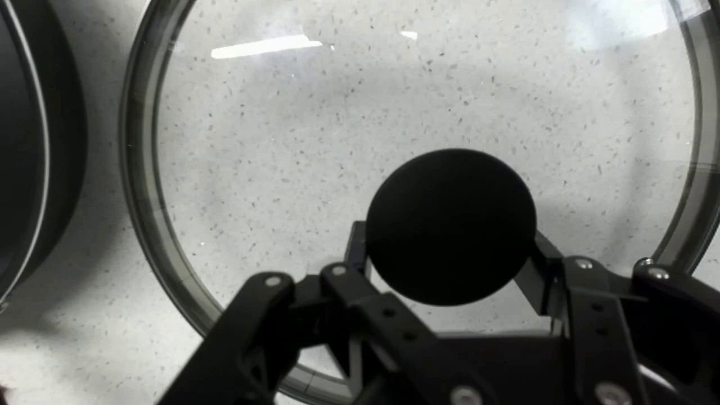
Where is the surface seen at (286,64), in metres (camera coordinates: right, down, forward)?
(-0.045, -0.076, 0.236)

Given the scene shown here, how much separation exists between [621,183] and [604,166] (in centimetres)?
1.6

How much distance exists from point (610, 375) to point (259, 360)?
7.4 centimetres

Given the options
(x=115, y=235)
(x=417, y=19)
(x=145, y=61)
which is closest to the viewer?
(x=145, y=61)

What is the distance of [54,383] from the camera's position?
29.0 cm

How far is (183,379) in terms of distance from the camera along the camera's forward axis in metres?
0.081

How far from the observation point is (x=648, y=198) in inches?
10.12

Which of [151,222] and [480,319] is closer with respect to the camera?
[151,222]

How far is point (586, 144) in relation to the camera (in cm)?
24.8

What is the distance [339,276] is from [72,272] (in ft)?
0.780

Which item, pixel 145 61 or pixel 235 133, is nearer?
pixel 145 61

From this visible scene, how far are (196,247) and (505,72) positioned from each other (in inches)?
8.58

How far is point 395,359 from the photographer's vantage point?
80 millimetres

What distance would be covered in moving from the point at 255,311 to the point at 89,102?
0.210 m

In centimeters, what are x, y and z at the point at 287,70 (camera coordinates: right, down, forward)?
(-4.4, -7.4, 23.6)

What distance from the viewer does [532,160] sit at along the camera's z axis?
0.821 feet

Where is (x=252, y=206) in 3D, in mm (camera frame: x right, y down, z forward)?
(-70, 6, 257)

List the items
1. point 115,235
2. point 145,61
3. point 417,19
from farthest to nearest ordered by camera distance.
point 115,235 → point 417,19 → point 145,61

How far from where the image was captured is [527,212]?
5.56 inches

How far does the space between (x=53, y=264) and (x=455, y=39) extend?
289 millimetres

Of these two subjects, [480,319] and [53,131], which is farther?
[480,319]

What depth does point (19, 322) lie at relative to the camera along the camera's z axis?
27.8cm

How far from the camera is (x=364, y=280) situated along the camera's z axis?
0.117 metres
